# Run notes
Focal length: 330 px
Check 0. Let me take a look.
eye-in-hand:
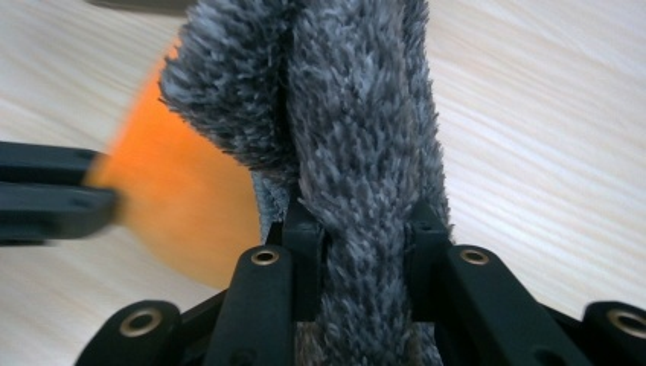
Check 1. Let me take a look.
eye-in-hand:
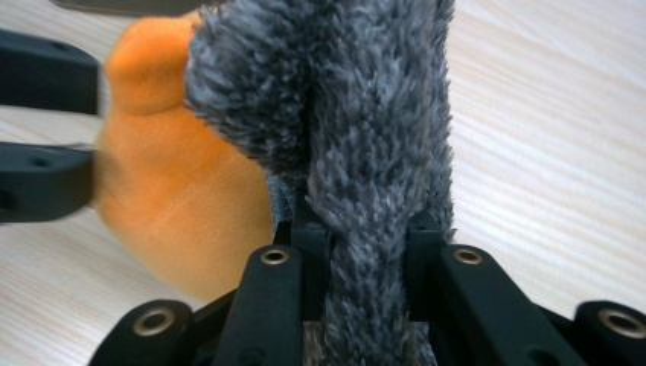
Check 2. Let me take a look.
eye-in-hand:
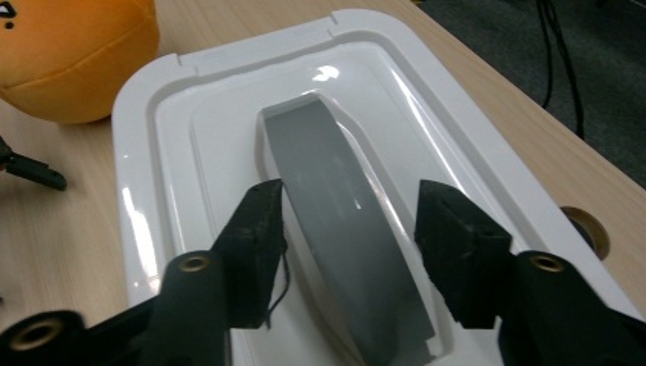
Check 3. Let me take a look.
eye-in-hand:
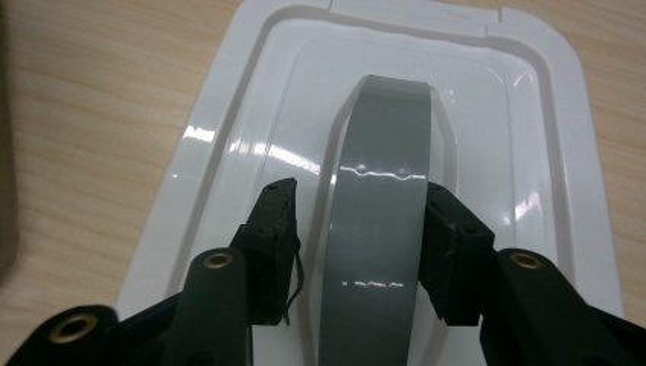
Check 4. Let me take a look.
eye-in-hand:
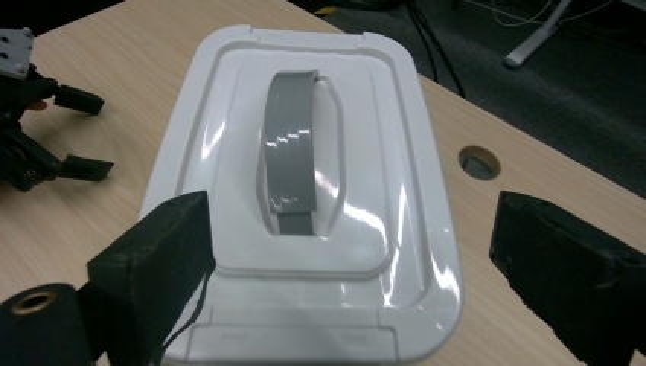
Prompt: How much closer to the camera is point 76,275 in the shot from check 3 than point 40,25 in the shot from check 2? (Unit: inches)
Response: 4.8

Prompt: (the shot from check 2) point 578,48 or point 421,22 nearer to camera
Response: point 421,22

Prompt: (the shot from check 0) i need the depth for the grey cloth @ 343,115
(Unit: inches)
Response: 2.8

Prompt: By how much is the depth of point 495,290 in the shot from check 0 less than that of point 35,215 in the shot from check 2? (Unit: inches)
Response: 8.7

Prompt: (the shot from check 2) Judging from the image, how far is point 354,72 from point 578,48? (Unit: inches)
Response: 59.5

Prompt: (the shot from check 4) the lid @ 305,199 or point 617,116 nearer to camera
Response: lid @ 305,199

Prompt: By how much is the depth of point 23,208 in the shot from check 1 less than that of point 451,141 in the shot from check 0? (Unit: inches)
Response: 5.7

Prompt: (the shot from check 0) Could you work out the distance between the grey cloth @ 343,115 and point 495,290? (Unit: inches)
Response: 1.8

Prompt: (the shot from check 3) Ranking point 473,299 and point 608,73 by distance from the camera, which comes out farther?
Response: point 608,73

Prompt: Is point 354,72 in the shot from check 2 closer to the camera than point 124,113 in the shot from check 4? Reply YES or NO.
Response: YES

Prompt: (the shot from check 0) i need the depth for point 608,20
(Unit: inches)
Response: 11.2

